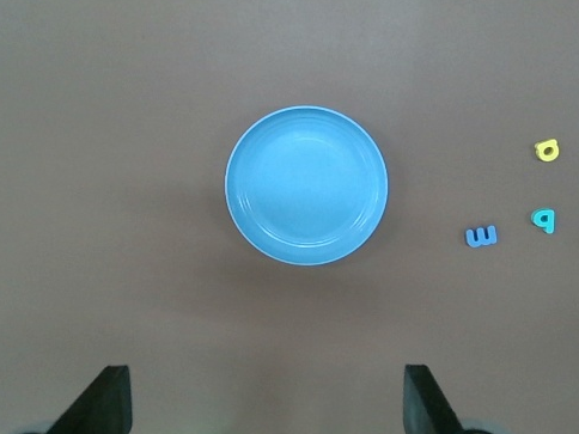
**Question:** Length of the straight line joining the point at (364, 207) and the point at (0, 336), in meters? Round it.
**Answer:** 0.55

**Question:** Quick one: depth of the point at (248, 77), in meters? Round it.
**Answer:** 0.56

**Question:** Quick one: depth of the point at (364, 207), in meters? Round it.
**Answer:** 0.58

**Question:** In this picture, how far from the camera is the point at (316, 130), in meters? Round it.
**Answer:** 0.56

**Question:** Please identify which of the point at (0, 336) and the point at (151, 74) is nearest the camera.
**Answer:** point at (151, 74)

